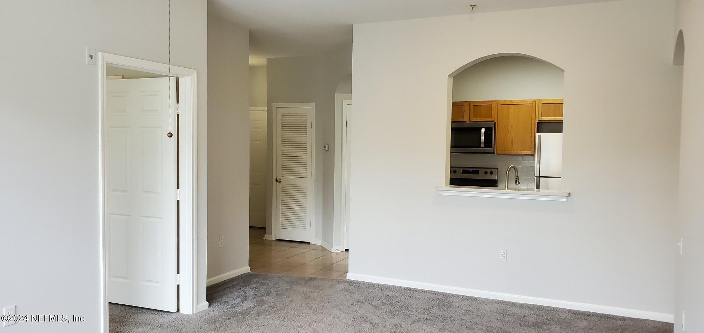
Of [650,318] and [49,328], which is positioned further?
[650,318]

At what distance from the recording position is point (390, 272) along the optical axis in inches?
182

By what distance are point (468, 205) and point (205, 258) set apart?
7.73 feet

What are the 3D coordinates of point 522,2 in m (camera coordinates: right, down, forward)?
(1.41, -1.35, 3.86)

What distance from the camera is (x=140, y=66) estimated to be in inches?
126

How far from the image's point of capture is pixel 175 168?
3670mm

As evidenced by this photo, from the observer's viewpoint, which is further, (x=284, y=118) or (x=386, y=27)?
(x=284, y=118)

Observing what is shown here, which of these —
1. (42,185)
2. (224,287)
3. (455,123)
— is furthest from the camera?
(455,123)

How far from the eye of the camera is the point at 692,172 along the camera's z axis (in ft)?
8.43

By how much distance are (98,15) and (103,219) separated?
1278mm

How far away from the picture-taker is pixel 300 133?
6570 millimetres

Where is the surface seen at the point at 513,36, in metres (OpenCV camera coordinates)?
(1.42, -1.14, 4.10)

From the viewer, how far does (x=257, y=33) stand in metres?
5.11

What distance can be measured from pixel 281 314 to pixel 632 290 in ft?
9.37

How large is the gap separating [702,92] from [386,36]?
9.11 ft

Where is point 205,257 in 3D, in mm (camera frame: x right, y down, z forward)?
(-1213, 748, 3861)

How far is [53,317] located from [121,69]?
7.23 ft

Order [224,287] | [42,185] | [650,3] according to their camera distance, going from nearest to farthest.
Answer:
[42,185] < [650,3] < [224,287]

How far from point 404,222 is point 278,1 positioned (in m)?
2.33

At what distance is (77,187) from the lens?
2.82 meters

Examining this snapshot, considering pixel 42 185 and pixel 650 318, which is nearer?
pixel 42 185

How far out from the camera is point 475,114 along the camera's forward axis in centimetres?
632

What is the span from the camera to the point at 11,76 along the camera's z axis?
247 centimetres
